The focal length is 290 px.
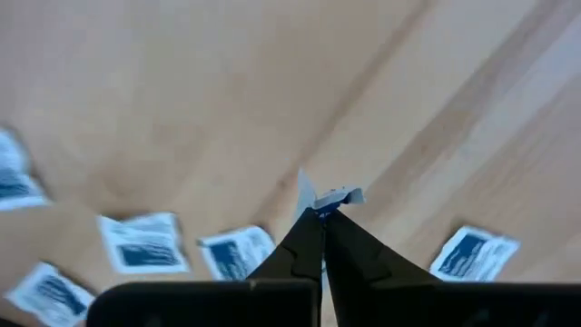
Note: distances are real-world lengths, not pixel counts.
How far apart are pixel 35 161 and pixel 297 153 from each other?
0.150m

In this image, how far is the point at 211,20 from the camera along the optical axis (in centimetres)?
14.0

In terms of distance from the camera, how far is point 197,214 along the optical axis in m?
0.182

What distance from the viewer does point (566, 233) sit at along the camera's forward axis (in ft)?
0.630

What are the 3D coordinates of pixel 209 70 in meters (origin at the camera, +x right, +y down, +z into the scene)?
(-0.042, -0.049, 0.149)

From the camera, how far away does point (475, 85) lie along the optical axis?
0.503 ft

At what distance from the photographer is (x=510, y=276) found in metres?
0.206

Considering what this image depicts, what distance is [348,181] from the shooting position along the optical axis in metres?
0.174

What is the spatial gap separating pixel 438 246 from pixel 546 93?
0.108 m

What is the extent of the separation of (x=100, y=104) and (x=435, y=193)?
0.647ft

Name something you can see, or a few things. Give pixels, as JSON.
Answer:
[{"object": "sachet", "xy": [329, 196]}]

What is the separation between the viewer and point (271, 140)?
164mm

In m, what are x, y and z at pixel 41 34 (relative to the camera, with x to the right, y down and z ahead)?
(-0.122, -0.064, 0.141)

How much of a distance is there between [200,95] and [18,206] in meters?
0.137

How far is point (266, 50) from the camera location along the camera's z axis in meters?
0.145

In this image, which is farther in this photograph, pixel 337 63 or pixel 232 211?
pixel 232 211

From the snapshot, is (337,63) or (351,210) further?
(351,210)

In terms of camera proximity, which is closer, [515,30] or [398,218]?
[515,30]
